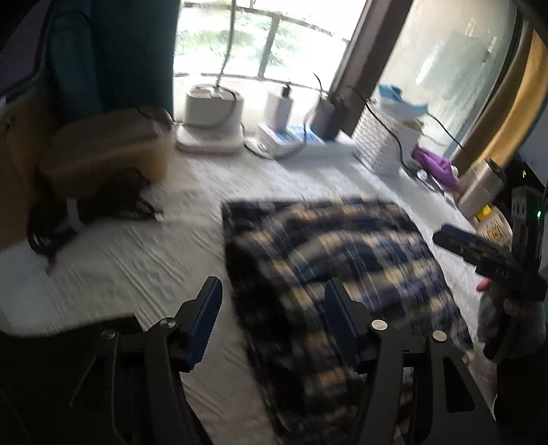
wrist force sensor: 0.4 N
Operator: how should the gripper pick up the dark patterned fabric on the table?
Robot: pinch an edge and lift gently
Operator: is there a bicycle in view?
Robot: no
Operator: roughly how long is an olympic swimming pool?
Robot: An Olympic swimming pool is 50 metres long.
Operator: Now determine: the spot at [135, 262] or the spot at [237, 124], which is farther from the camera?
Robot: The spot at [237, 124].
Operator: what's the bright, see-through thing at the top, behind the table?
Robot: a window
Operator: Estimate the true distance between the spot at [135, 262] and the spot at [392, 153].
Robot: About 41.9 cm.
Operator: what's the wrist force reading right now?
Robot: 0.4 N
